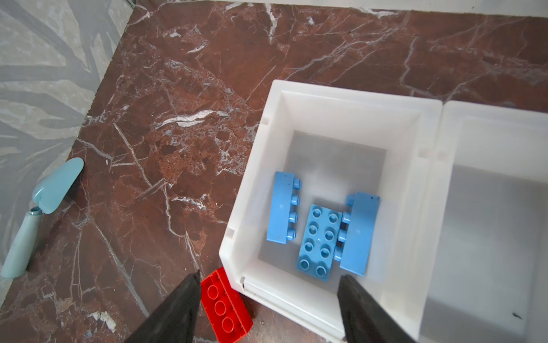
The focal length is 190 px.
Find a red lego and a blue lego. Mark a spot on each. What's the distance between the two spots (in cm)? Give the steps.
Red lego: pixel (229, 317), depth ≈ 19.6 cm
Blue lego: pixel (282, 232), depth ≈ 18.1 cm
Difference in the image plane ≈ 10.0 cm
Depth difference = 19.6 - 18.1 = 1.5 cm
Distance = √(difference in the image plane² + depth difference²) = √(10.0² + 1.5²) = 10.1 cm
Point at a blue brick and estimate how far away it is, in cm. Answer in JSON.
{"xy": [352, 255], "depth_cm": 16.1}
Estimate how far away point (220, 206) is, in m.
0.244
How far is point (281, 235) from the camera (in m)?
0.181
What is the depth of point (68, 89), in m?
0.377
